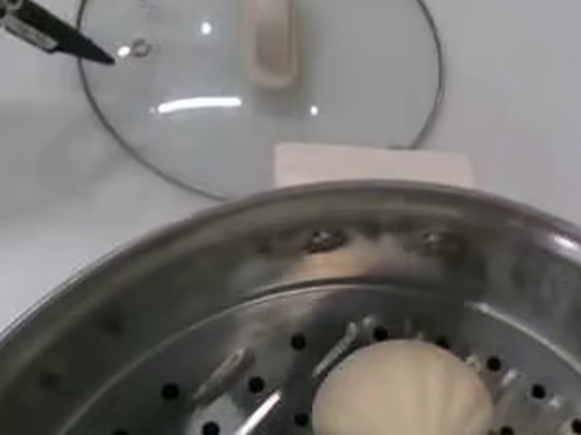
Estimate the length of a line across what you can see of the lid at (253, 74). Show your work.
Physical size ≈ 27.5 cm
Edge pixels: (82, 74), (441, 74)
Apparent size = 441 - 82 = 359 px
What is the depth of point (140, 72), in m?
0.461
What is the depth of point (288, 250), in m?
0.228
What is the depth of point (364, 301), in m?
0.257
